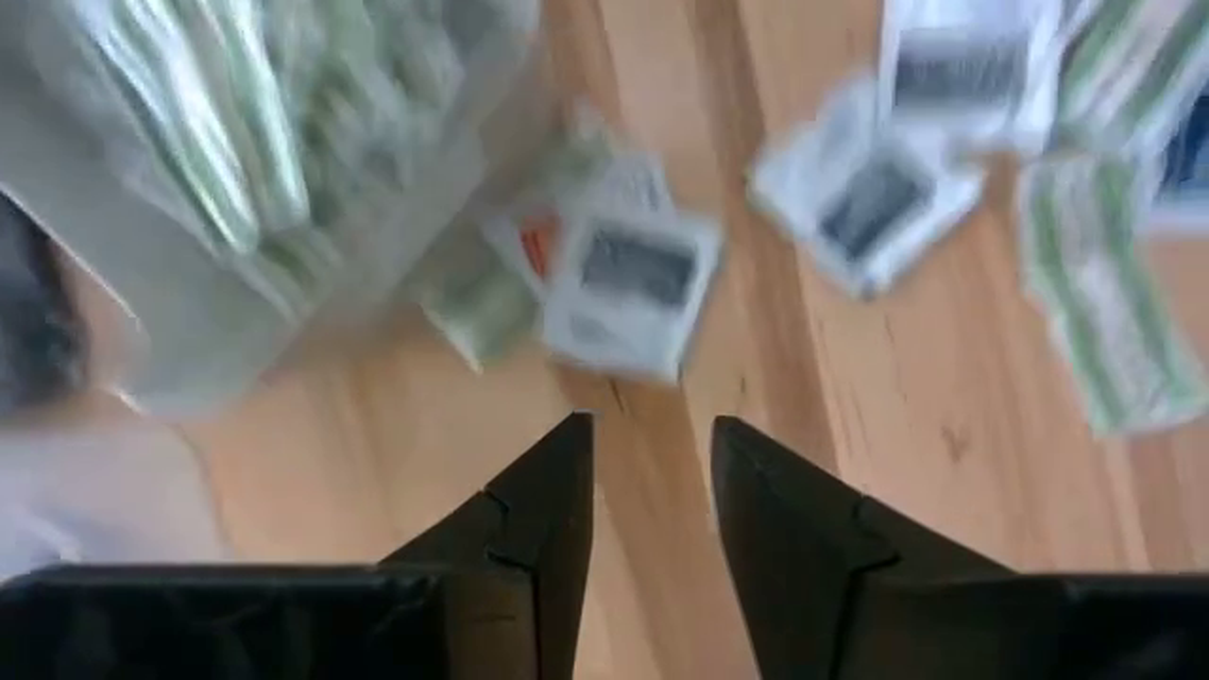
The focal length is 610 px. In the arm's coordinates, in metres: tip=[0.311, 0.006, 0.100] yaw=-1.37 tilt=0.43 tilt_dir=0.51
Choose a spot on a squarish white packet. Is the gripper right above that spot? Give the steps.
Squarish white packet: at (633, 284)
Spot straight below the gripper: (679, 423)
Gap right in the image ≈ -0.015 m
Gap up in the image ≈ 0.046 m
Image right, in the arm's axes = (cos(yaw), sin(yaw)) = (cos(-1.37), sin(-1.37)) = (0.199, -0.980)
Image up, in the arm's axes = (-sin(yaw), cos(yaw)) = (0.980, 0.199)
Move = gap right × image right + gap up × image up = -0.015 × (0.199, -0.980) + 0.046 × (0.980, 0.199) = (0.042, 0.024) m
Goal = tip + move = (0.311, 0.006) + (0.042, 0.024) = (0.353, 0.030) m
Length of the move = √(0.042² + 0.024²) = 0.048 m
Lined up (within 0.02 m)? 0.048 ≥ 0.02, so no
